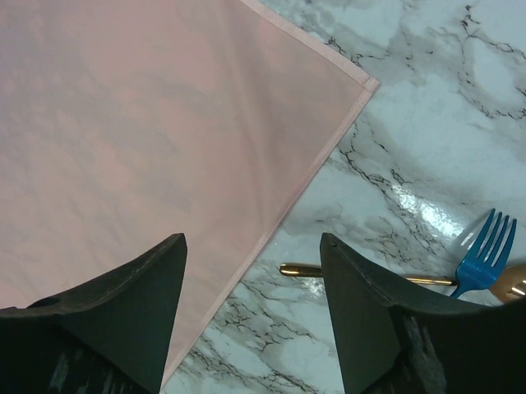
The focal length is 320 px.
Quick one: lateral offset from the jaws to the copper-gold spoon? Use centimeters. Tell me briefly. Maybe 17.3 cm right.
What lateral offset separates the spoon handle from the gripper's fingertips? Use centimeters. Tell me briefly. Should be 3.3 cm right.
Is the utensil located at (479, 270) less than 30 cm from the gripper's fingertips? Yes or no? yes
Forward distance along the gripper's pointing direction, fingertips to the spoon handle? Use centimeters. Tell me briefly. About 4.8 cm along the axis.
